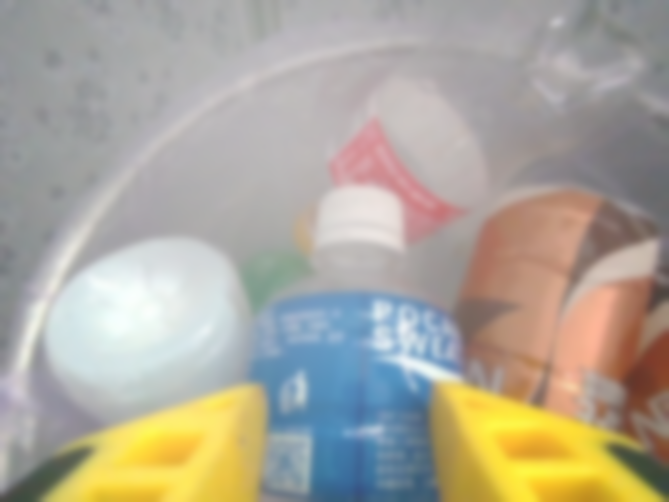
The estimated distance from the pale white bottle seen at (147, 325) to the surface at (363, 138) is 9.7 cm.
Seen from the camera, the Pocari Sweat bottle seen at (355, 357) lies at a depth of 8.8 cm.
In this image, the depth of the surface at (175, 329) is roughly 10.8 cm.
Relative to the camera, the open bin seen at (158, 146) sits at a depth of 14.0 cm.
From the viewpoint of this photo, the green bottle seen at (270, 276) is 20.4 cm away.
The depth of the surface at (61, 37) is 24.9 cm.
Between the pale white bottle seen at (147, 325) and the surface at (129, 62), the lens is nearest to the pale white bottle seen at (147, 325).
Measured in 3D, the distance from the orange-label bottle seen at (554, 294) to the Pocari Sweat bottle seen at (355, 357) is 7.2 cm.
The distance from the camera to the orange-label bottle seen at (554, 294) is 12.4 cm.
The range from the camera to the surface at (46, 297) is 11.6 cm.
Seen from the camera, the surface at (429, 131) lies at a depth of 14.8 cm.
